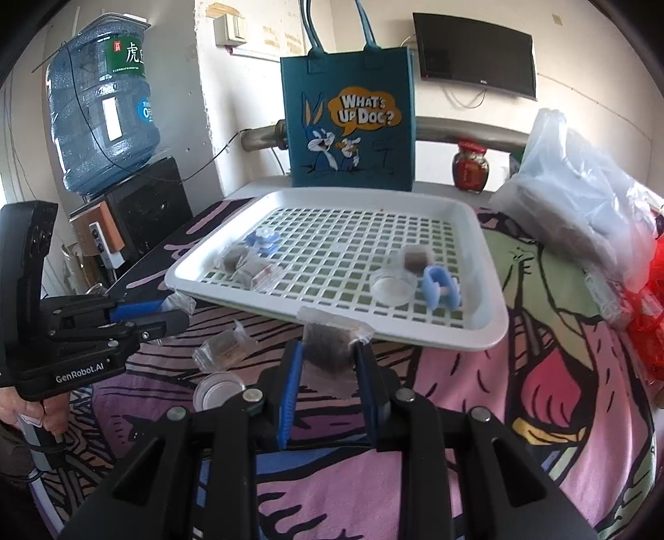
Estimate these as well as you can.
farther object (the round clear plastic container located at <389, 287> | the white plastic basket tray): white plastic basket tray
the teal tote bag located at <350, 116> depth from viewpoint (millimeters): 417
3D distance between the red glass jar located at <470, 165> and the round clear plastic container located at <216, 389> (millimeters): 545
